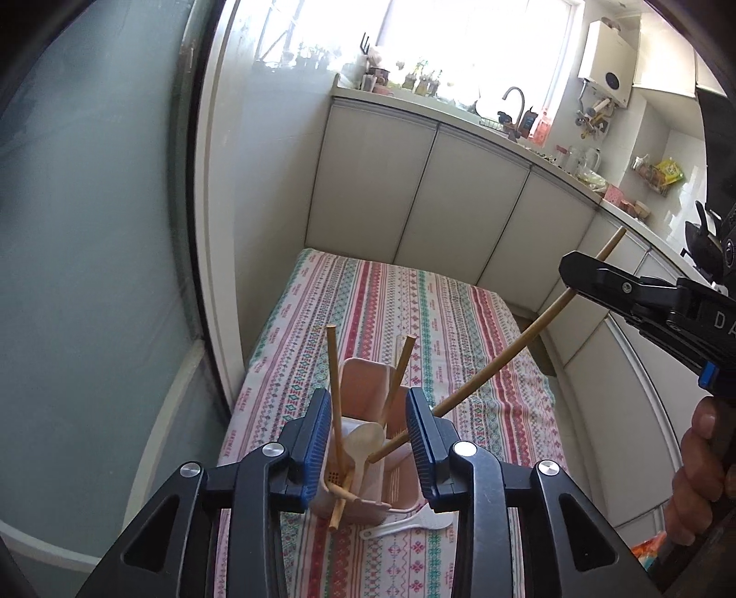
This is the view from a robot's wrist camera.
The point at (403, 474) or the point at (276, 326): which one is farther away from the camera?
point at (276, 326)
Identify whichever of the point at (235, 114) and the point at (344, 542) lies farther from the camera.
point at (344, 542)
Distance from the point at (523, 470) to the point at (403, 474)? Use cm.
24.7
